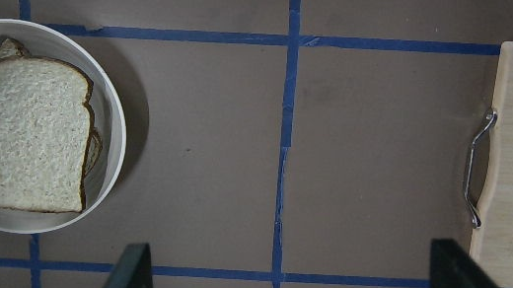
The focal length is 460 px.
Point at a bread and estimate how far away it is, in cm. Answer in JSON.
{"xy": [29, 123], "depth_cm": 39.2}
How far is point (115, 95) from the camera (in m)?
0.404
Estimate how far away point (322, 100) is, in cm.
42.6
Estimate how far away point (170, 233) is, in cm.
45.2
